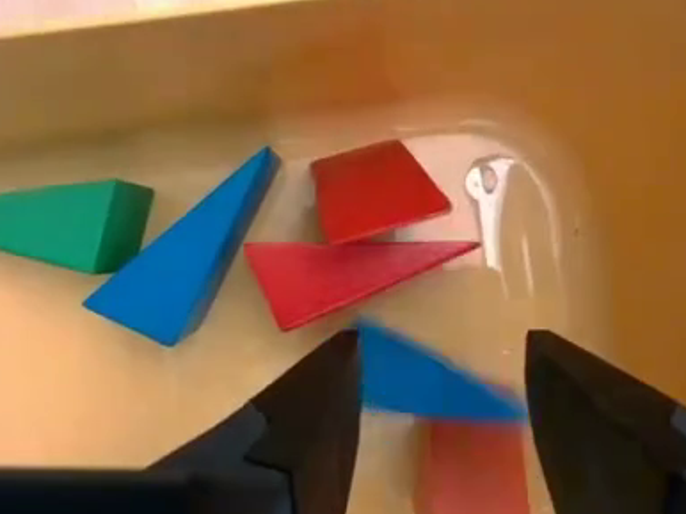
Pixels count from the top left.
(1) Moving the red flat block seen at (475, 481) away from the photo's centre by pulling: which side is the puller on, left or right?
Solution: Right
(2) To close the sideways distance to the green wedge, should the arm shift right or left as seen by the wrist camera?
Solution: Left
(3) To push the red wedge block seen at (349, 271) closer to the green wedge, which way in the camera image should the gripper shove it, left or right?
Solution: Left
